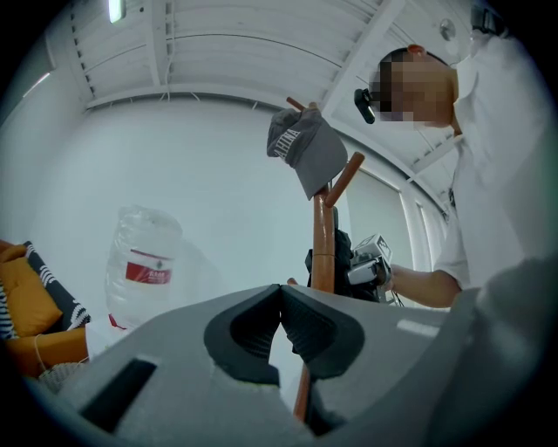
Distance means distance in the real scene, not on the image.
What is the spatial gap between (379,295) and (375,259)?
0.242 feet

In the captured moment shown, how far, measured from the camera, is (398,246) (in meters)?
1.347

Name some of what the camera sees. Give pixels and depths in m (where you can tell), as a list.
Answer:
- strip light [113, 10]
- big clear water bottle [144, 262]
- grey cap [305, 153]: 0.219 m
- ceiling [227, 61]

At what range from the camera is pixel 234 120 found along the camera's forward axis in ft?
3.346

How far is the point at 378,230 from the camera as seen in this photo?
4.216 feet

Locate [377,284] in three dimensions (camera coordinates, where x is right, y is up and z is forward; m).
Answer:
(0.194, -0.124, 0.210)

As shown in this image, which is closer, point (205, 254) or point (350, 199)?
point (205, 254)

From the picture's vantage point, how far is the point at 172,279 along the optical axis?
1.636 feet

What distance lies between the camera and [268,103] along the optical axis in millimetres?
1106

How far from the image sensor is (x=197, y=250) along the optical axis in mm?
591

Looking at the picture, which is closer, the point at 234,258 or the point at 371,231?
the point at 234,258

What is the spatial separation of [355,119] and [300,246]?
66.11 inches

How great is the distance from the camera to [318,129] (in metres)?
0.206

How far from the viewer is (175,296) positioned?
0.478m

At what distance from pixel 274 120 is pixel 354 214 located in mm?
1240

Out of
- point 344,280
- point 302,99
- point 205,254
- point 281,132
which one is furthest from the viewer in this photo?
point 302,99

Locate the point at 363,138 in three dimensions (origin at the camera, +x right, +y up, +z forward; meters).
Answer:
(1.031, 1.030, 1.313)

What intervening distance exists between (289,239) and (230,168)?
1.975 ft
